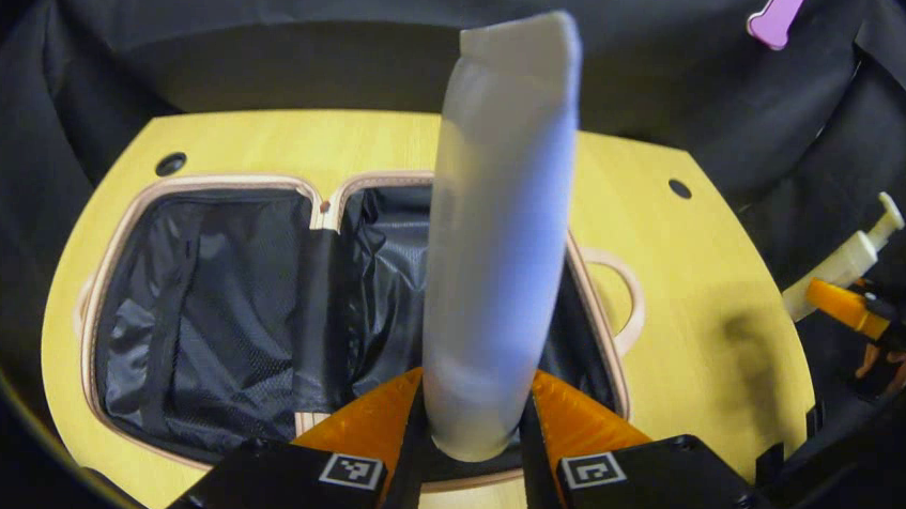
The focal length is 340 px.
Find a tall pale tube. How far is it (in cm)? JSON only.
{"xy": [498, 232], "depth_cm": 7.3}
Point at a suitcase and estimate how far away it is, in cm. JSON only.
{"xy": [226, 306], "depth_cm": 19.8}
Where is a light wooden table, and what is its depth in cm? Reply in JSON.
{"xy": [717, 263], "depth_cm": 42.8}
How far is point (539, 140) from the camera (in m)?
0.066
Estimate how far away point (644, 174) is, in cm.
53.1
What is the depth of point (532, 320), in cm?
8.2
